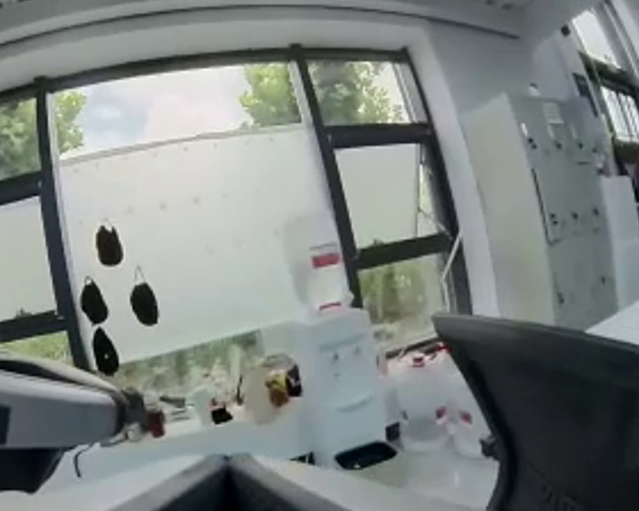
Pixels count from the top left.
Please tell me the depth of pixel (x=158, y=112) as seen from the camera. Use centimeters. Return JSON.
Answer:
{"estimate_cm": 192}
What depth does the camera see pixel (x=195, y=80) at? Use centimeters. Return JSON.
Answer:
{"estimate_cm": 203}
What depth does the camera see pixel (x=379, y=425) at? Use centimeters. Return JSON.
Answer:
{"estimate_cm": 157}
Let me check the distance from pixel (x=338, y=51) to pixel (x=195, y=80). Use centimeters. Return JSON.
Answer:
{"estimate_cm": 108}
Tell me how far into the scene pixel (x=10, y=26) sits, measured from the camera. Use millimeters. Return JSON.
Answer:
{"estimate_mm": 1196}
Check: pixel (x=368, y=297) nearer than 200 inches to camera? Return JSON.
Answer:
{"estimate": true}
